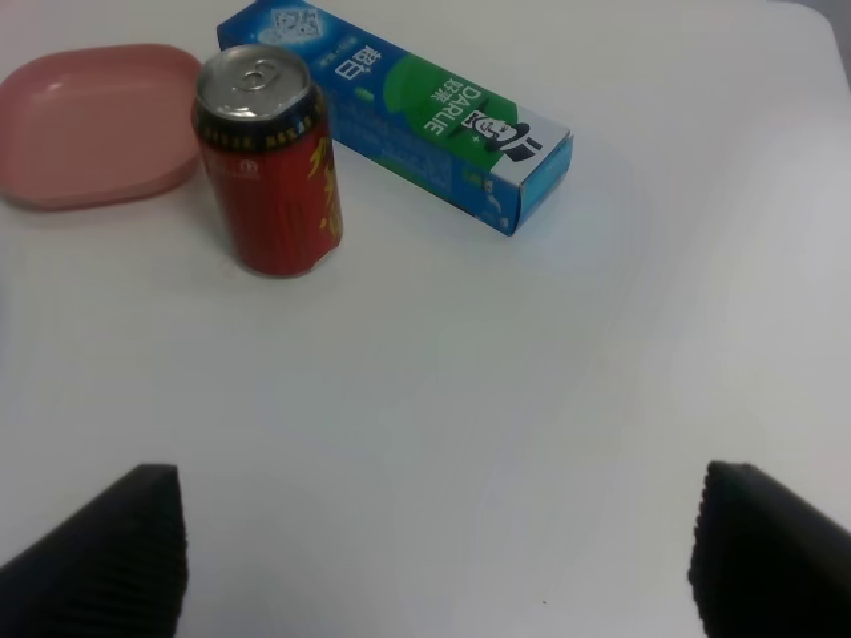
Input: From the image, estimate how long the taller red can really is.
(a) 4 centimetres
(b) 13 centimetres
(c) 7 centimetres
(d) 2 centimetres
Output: b
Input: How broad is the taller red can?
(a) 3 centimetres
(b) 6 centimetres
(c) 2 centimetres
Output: b
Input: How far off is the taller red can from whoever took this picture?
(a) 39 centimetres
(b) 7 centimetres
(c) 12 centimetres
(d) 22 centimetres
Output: a
